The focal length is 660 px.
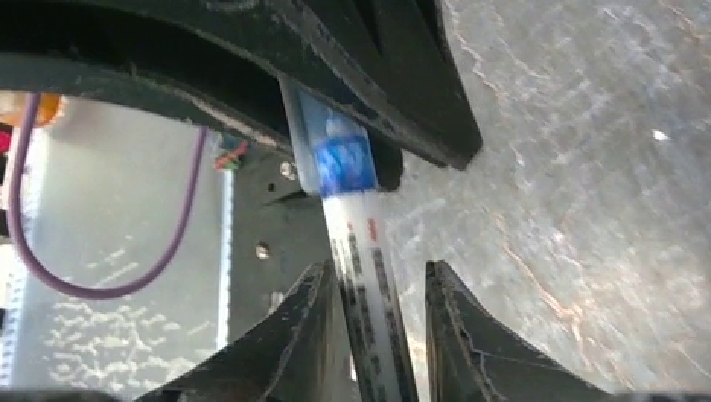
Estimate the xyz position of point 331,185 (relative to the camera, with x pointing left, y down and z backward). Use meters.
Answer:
(0.005, -0.003, -0.130)

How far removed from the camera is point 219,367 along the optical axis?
0.288 ft

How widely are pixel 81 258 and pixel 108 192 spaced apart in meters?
0.06

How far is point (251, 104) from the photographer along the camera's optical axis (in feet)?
0.43

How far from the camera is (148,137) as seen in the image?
0.57m

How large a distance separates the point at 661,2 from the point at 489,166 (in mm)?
104

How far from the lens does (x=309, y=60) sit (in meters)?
0.11

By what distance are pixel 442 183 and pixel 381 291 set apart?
8.38 inches

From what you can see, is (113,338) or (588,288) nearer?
(588,288)

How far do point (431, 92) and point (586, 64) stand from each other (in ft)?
0.60

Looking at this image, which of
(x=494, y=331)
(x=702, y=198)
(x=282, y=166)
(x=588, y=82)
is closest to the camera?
(x=494, y=331)

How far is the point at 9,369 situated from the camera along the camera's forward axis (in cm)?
64.9

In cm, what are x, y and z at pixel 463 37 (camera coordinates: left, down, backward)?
(-5.9, -8.8, -35.2)

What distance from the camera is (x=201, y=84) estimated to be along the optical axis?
0.12m

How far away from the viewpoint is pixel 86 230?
2.012 feet

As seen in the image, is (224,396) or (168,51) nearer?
(224,396)

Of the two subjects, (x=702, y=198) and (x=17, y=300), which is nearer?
(x=702, y=198)

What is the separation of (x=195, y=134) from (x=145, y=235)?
0.298 feet

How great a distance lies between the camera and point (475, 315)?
0.11 meters

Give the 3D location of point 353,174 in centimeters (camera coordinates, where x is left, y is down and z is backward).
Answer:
(0.0, -0.5, -12.9)

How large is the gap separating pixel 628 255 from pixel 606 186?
31 mm

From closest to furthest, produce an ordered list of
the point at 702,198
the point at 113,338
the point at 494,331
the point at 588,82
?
the point at 494,331
the point at 702,198
the point at 588,82
the point at 113,338

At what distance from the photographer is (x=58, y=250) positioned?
64.5cm
